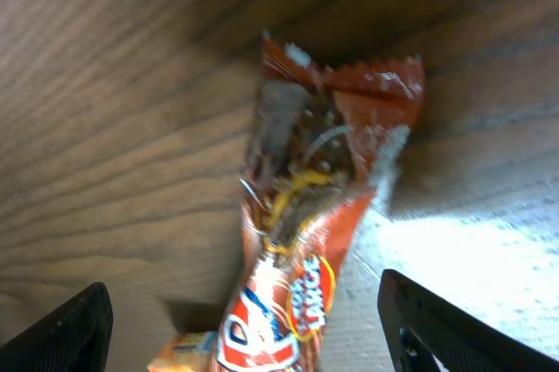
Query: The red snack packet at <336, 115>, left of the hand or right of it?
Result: Right
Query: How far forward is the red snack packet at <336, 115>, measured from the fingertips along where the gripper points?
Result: 14mm
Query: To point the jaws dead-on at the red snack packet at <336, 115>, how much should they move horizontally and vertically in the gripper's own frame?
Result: 26mm to the right, 51mm up
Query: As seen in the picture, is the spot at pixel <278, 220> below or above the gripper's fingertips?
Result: Above
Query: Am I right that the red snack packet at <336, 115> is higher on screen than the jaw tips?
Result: Yes
